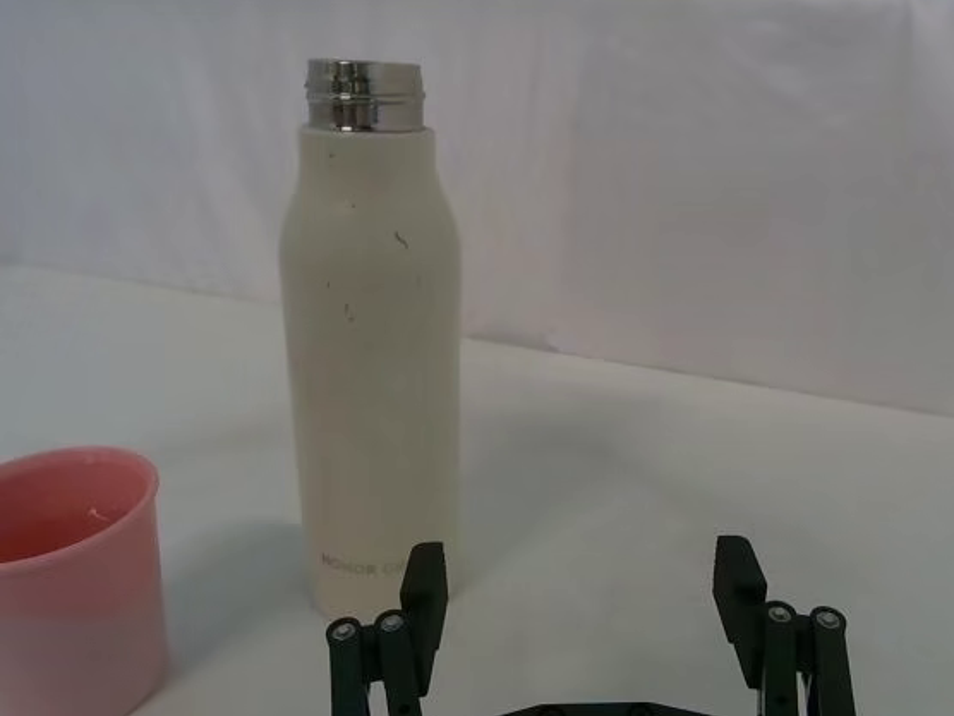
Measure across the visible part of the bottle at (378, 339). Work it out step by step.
Real size ≈ 6.6 cm
Endpoints: (287, 339), (458, 339)
Size in the image = 458 - 287 = 171 px
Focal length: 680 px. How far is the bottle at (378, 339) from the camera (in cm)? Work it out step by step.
Depth = focal length × real size / size in the image = 680 × 6.6 / 171 = 26.2 cm
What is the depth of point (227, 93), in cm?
58.4
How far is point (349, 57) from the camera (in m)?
0.55
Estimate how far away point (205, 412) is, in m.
0.47
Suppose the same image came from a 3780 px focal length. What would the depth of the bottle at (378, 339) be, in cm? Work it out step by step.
Depth = focal length × real size / size in the image = 3780 × 6.6 / 171 = 145.9 cm
